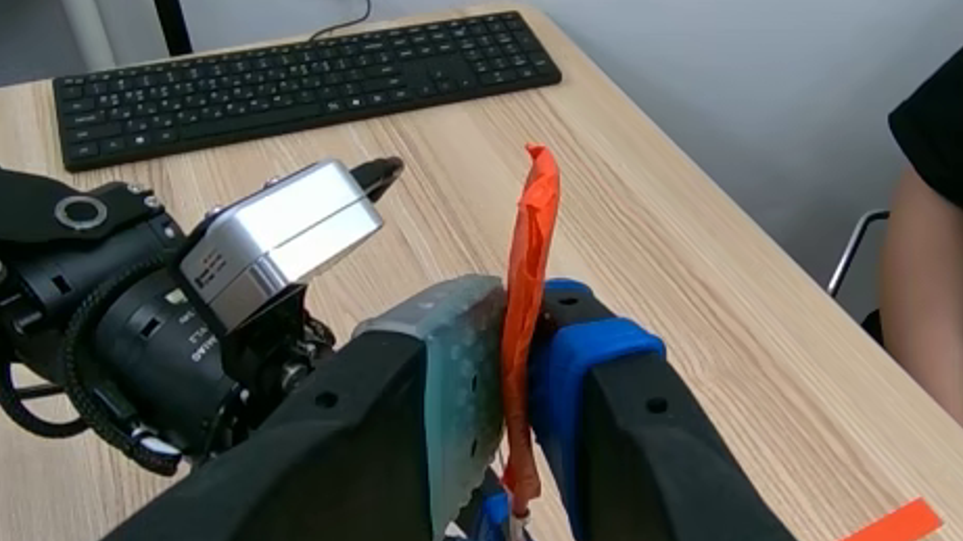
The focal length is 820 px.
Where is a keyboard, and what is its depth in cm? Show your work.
Position in the image: (312, 78)
Opposite edges: (57, 126), (546, 48)
Apparent size = sqrt((546 - 57)^2 + (126 - 48)^2) = 495 px
Actual size: about 41.7 cm
Distance from the camera = focal length * actual size / apparent size = 820 * 41.7 / 495 = 69.1 cm
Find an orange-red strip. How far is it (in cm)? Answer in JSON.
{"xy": [527, 308], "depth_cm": 11.6}
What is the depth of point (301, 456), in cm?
7.6
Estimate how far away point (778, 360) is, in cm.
55.6
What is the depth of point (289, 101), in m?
0.687
